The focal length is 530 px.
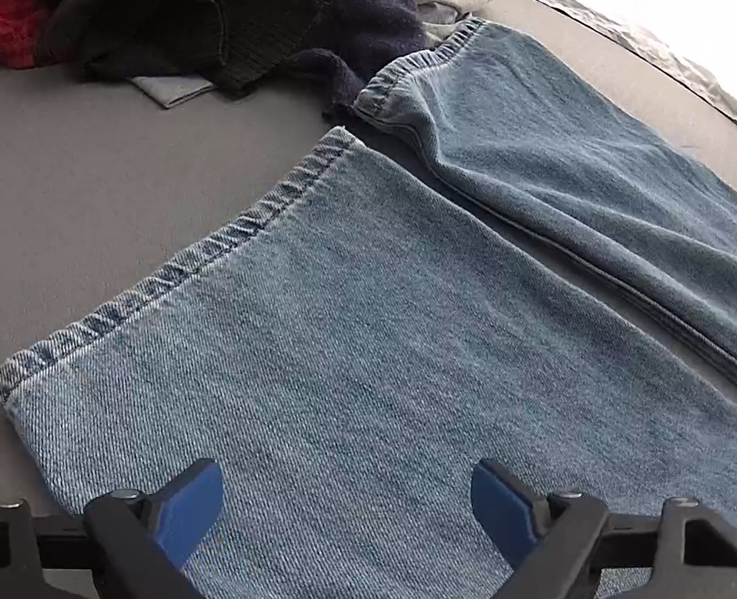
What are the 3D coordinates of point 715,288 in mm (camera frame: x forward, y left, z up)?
(290, -220, 12)

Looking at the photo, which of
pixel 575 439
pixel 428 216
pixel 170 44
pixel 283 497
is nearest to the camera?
pixel 283 497

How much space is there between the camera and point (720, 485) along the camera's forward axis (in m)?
0.206

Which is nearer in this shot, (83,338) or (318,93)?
(83,338)

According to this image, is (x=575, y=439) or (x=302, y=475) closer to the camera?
(x=302, y=475)

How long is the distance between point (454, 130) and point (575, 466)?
21.5cm

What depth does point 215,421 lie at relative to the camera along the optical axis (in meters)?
0.188

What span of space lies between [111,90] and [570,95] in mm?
330

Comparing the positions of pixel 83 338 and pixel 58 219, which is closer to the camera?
pixel 83 338

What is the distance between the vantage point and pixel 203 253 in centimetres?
23.0

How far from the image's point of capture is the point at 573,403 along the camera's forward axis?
22.4 centimetres

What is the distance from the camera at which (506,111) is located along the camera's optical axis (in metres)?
0.349

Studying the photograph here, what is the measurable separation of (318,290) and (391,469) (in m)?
0.084

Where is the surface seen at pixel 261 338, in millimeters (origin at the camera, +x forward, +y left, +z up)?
(213, 43, -16)

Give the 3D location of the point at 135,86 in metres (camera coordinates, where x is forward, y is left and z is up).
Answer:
(0.312, 0.151, 0.144)

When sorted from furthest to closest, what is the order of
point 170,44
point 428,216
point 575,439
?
point 170,44 > point 428,216 > point 575,439

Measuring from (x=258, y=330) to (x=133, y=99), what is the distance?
196 millimetres

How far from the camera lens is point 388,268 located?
0.818ft

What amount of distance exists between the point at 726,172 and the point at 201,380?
0.466m

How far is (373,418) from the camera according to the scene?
0.663ft

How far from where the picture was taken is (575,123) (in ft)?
1.196

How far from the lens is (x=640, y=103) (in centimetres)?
43.3
